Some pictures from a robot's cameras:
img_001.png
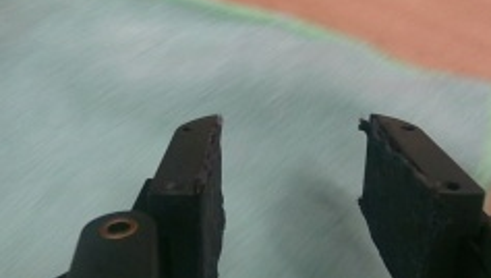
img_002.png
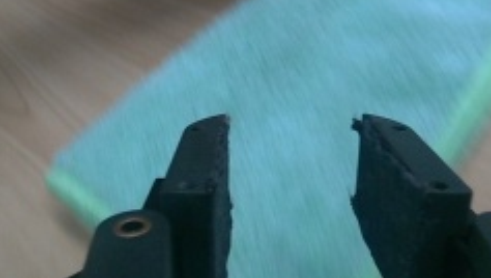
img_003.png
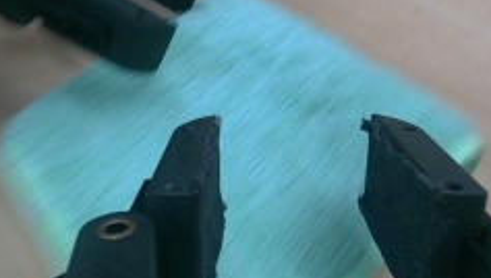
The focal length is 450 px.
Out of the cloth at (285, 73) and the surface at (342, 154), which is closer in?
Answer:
The surface at (342, 154).
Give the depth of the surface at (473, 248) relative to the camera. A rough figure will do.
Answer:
About 69 millimetres.
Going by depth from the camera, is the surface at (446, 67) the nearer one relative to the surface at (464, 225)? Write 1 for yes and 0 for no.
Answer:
0
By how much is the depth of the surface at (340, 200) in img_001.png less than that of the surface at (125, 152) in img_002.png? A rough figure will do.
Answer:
55 millimetres.
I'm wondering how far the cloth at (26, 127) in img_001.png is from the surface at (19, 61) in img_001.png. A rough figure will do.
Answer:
About 37 millimetres.
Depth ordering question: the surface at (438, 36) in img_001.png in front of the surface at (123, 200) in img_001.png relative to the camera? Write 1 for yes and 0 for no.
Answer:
0
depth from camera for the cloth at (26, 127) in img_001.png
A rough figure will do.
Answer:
About 168 millimetres.
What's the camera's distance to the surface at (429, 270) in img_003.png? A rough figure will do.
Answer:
About 73 millimetres.
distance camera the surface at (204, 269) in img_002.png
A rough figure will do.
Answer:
About 75 millimetres.
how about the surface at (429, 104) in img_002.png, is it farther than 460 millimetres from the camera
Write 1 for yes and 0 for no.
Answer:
0
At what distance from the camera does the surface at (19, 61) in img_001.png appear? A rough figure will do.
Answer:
About 187 millimetres.
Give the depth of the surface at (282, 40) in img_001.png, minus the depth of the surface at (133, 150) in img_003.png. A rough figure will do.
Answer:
28 millimetres.
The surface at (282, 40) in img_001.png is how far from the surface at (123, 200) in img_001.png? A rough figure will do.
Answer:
About 86 millimetres.
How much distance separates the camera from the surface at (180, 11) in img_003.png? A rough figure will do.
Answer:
About 188 millimetres.
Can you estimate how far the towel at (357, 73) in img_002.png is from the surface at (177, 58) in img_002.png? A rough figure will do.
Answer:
About 91 millimetres.
